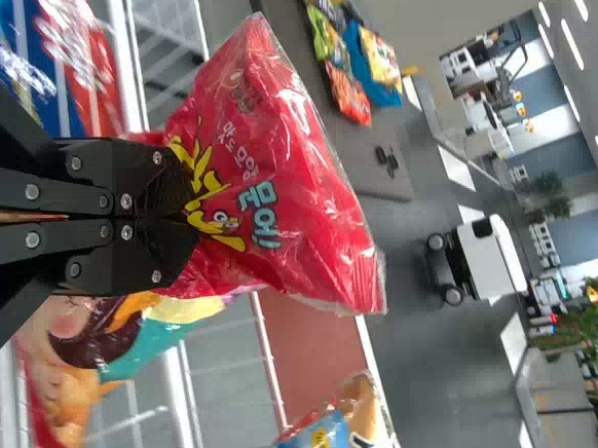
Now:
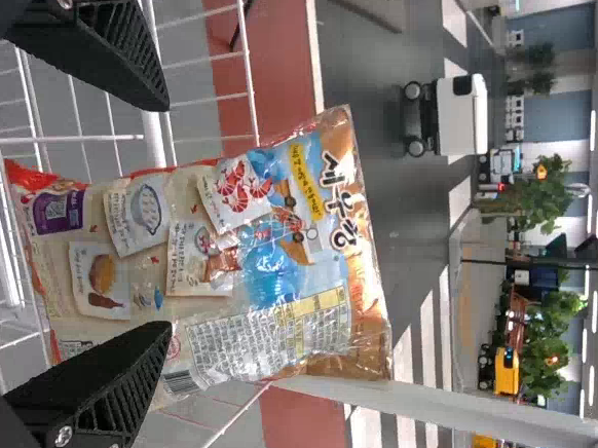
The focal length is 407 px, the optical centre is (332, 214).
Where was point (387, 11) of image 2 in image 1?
[394, 187]
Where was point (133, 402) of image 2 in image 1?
on the gripper
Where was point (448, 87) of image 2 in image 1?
[469, 233]
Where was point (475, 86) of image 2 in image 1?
[495, 227]
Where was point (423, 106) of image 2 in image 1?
[450, 254]
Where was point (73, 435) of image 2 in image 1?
on the gripper
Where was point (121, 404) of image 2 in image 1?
on the gripper
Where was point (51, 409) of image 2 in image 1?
on the gripper
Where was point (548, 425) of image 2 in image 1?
out of view
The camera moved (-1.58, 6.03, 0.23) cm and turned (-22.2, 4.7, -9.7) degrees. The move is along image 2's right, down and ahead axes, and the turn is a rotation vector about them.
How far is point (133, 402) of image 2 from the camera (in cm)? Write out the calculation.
Same point in image 1: it moves with the camera, so can't triangulate
Estimated depth ≈ 11.4 cm
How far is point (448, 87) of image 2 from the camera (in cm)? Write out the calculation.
Same point in image 1: (469, 233)
Lens distortion: small
With the camera's turn undone = (469, 233) rotated by (22.2, -4.7, 9.7) degrees = (447, 93)
Shift in y = 93 - 87 = 6 px, too small to triangulate
Estimated depth ≈ 362.6 cm
